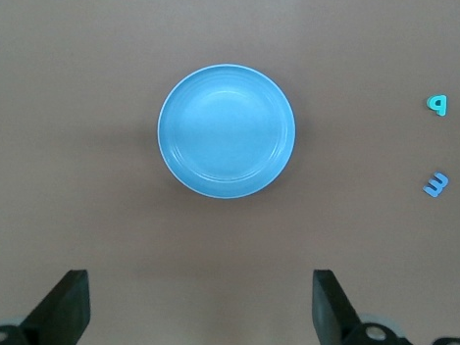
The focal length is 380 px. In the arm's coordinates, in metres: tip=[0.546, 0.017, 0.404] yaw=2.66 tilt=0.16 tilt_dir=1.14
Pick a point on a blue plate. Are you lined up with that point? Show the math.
Blue plate: pixel (226, 125)
Spot straight below the gripper: (216, 109)
Offset right in the picture ≈ 0.014 m
Offset up in the picture ≈ -0.024 m
Picture right, in the arm's axes = (cos(yaw), sin(yaw)) = (cos(2.66), sin(2.66)) = (-0.886, 0.463)
Picture up, in the arm's axes = (-sin(yaw), cos(yaw)) = (-0.463, -0.886)
Move = offset right × picture right + offset up × picture up = 0.014 × (-0.886, 0.463) + (-0.024) × (-0.463, -0.886) = (-0.001, 0.028) m
New position = tip + move = (0.546, 0.017) + (-0.001, 0.028) = (0.545, 0.045) m
Distance to move = √((-0.001)² + 0.028²) = 0.028 m
Lined up (within 0.02 m)? 0.028 ≥ 0.02, so no
